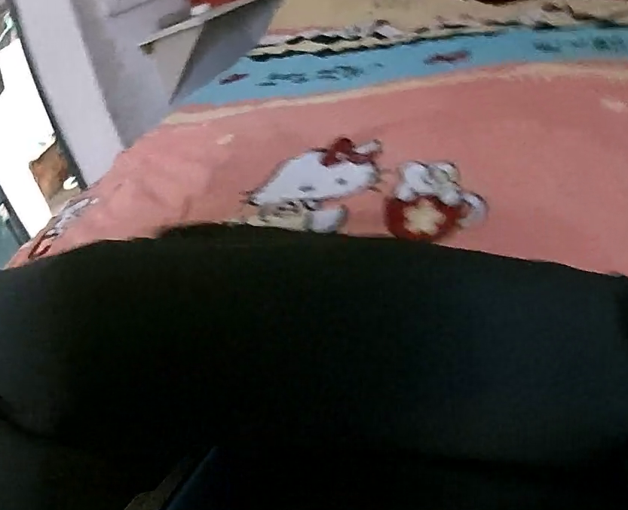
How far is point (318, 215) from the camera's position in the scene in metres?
0.44

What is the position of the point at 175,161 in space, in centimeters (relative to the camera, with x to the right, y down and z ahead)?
(-20.9, -13.9, 66.4)

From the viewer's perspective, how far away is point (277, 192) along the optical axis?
1.622 feet

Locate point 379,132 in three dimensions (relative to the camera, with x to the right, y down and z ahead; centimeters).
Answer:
(7.5, -15.2, 55.9)

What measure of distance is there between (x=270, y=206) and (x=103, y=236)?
22.5 centimetres

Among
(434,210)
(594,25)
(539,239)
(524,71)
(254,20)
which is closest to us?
(539,239)

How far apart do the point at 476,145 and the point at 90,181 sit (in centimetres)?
125.0

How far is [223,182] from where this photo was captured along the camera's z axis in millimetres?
548

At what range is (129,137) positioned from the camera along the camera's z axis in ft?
4.05

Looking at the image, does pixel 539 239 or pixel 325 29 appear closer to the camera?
pixel 539 239

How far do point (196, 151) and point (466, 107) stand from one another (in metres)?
0.39

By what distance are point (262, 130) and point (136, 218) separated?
22.9cm

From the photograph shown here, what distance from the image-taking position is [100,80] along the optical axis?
111.7 centimetres

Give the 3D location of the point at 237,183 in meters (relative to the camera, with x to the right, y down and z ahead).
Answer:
(-0.091, -0.084, 0.538)

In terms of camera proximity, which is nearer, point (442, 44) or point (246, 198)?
point (246, 198)

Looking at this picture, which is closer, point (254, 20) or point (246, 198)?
point (246, 198)

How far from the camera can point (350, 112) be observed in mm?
644

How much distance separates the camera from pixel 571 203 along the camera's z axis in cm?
35.6

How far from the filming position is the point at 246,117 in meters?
0.76

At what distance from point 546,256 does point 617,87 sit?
408mm

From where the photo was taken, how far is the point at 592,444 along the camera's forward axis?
9.8cm

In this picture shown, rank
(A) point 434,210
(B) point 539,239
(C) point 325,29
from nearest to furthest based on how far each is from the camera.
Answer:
(B) point 539,239 → (A) point 434,210 → (C) point 325,29

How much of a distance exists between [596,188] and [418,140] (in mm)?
215
